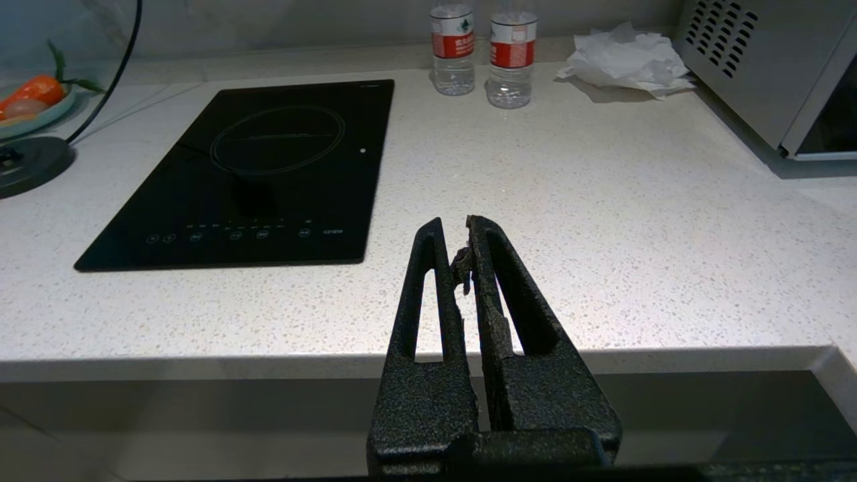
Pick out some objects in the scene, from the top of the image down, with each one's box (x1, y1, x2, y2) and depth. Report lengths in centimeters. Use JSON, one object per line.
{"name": "clear plastic water bottle", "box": [431, 0, 475, 96], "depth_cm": 62.7}
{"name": "clear plastic water bottle", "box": [486, 0, 538, 109], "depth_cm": 57.1}
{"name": "silver microwave oven", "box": [674, 0, 857, 161], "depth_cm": 47.9}
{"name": "crumpled white paper", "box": [557, 22, 694, 99], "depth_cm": 67.2}
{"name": "orange carrot", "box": [0, 75, 65, 120], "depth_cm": 71.4}
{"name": "black induction cooktop", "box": [75, 80, 394, 272], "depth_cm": 54.8}
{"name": "plate", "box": [0, 87, 76, 140], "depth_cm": 69.0}
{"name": "black round lamp base", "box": [0, 137, 74, 199], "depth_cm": 58.7}

